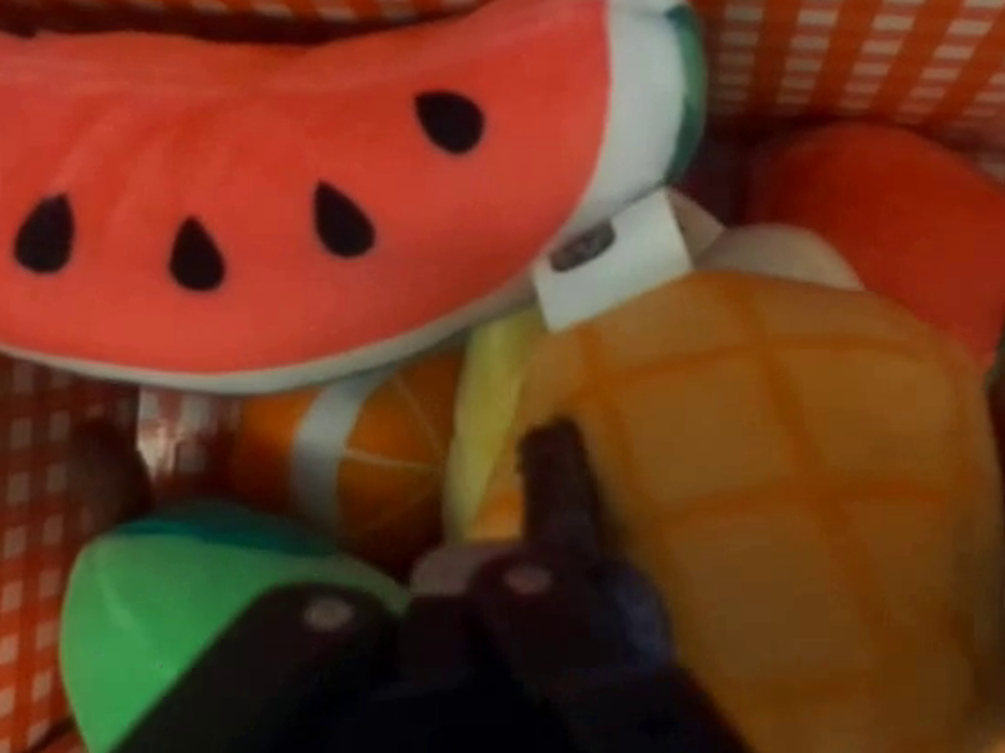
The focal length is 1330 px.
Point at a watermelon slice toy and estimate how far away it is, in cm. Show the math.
Pixel: (192, 214)
Endpoints: (218, 44), (242, 391)
Span in the image = sqrt((242 - 218)^2 + (391 - 44)^2) = 348 px
Actual span: about 5.2 cm
Distance = focal length * actual span / span in the image = 1330 * 5.2 / 348 = 19.9 cm
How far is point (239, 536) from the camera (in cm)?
21.4
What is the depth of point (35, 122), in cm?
19.0
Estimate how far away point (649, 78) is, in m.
0.176
